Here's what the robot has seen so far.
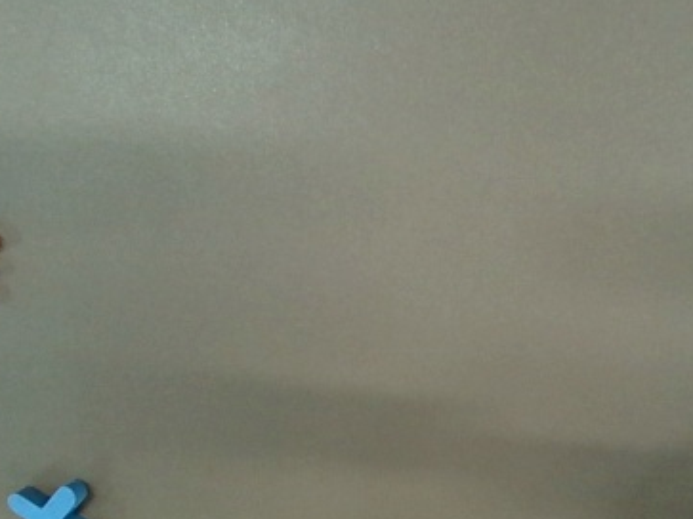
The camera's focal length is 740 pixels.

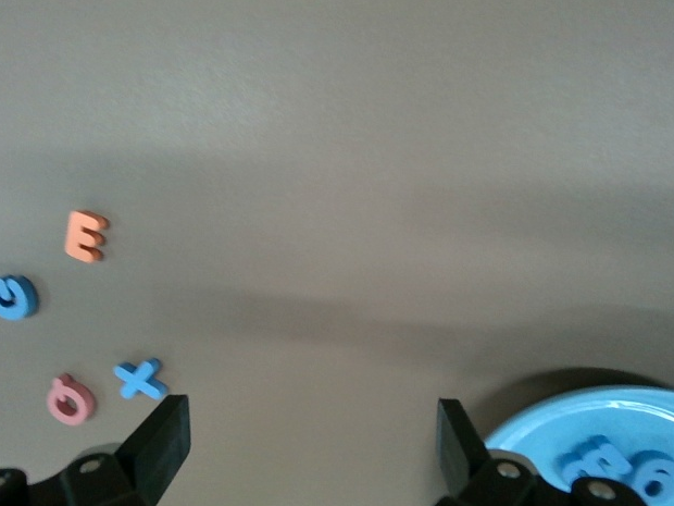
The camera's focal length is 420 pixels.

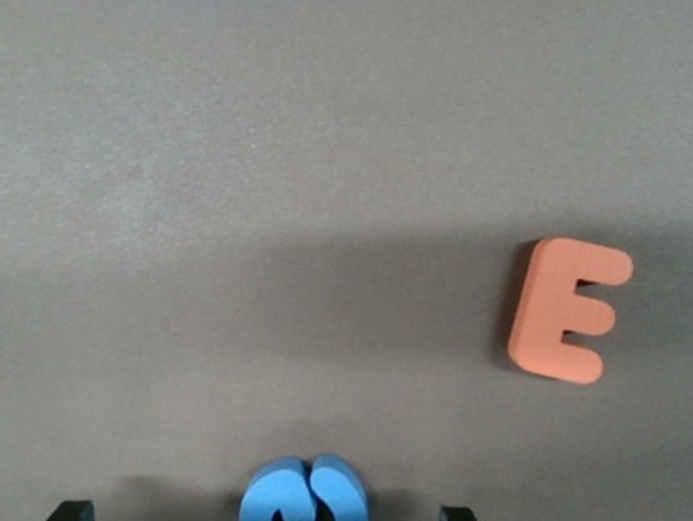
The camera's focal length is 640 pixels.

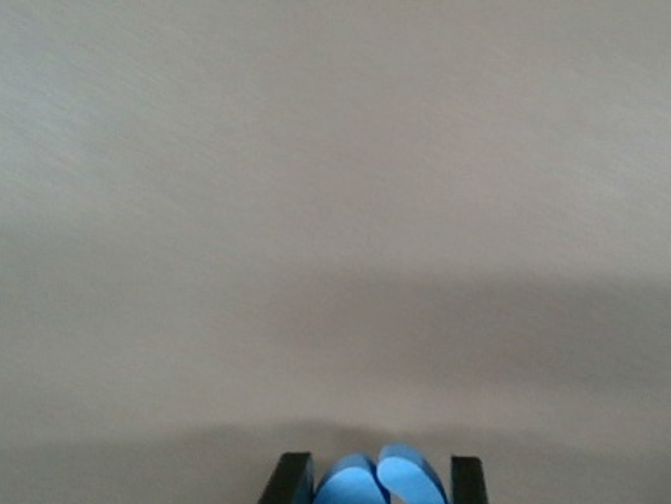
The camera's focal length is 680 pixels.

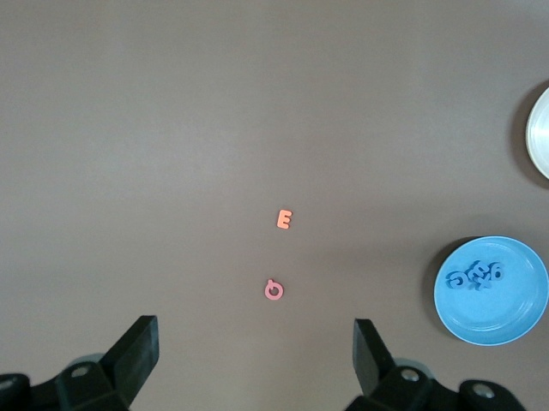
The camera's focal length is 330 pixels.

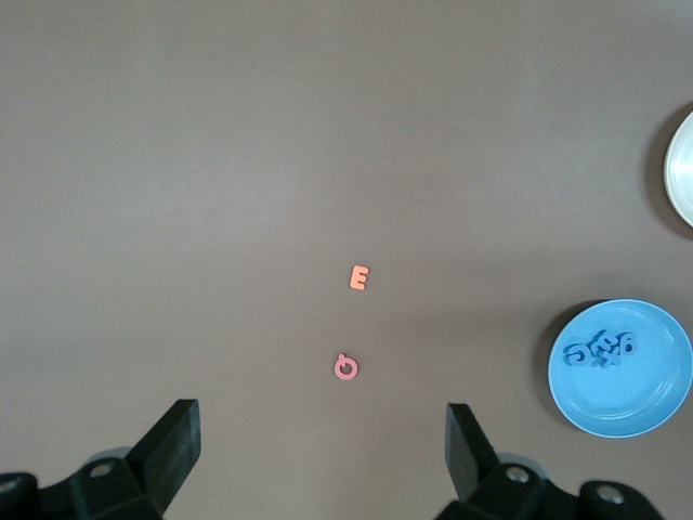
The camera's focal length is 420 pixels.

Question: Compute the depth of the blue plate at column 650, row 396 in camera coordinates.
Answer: 23.4 inches

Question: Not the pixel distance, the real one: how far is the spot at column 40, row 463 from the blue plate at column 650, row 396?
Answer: 35.8 inches

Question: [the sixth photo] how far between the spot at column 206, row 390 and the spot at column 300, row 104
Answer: 17.1 inches

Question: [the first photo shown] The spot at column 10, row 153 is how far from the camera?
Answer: 11.3 inches

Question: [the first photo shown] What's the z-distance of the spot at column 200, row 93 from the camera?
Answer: 10.4 inches

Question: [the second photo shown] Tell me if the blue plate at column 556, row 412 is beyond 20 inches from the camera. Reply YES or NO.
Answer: NO

